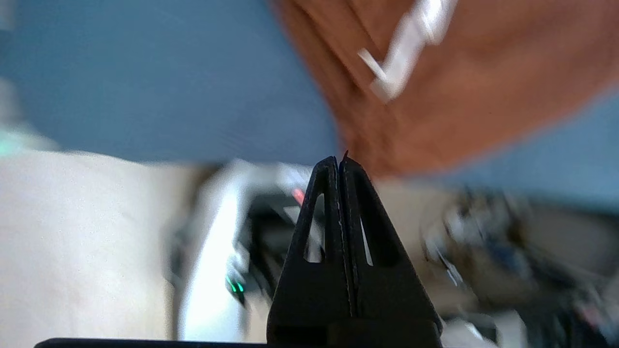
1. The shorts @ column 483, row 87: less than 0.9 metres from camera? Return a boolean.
true
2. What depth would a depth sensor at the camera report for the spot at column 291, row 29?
0.272 metres
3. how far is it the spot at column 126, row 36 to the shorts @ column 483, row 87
0.368 metres
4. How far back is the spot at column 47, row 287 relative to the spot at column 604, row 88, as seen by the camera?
0.416 metres
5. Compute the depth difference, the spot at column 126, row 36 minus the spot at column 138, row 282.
-0.741 metres
